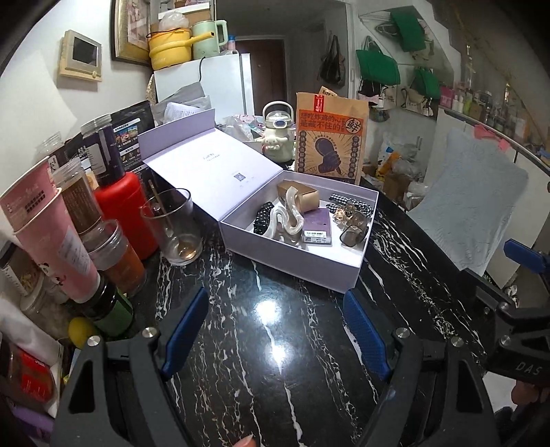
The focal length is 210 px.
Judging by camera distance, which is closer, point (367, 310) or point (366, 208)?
point (367, 310)

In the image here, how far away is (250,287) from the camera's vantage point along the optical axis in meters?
0.299

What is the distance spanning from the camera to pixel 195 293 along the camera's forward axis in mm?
99

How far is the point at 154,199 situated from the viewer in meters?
0.312

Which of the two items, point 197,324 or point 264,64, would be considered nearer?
point 197,324

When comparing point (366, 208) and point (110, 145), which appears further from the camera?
point (366, 208)

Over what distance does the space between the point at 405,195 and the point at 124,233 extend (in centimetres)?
184.5

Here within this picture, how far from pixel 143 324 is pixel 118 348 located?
244 mm

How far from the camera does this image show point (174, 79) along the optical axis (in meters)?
0.760

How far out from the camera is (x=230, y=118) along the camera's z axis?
0.551m

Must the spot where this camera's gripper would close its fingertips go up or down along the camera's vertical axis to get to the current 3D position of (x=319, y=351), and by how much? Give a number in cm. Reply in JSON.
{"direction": "down", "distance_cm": 10.6}

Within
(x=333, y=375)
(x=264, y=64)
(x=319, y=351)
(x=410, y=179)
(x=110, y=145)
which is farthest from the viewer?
(x=264, y=64)

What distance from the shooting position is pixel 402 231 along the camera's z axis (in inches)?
14.72

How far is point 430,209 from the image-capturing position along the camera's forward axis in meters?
0.719

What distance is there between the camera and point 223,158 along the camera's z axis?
1.372 feet

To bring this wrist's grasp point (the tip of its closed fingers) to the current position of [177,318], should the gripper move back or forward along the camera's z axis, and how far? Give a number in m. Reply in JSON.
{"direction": "back", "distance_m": 0.051}

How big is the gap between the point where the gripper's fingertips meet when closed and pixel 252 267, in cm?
20.3

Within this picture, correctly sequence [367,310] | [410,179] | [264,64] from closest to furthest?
1. [367,310]
2. [410,179]
3. [264,64]

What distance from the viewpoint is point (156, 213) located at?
0.322 metres

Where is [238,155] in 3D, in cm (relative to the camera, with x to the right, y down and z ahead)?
(-8.0, -17.1, 44.1)

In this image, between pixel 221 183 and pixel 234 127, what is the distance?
10.65 inches

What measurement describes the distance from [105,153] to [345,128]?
44.6 centimetres

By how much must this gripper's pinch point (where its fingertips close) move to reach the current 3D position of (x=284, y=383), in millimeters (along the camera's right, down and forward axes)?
(12, 132, 61)

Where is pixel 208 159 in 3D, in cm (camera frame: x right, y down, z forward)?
(-13.5, -15.0, 40.2)

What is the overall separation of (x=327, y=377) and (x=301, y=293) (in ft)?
0.407

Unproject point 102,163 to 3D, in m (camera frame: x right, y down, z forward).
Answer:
(-0.272, -0.110, 0.240)

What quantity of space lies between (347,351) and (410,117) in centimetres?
246.3
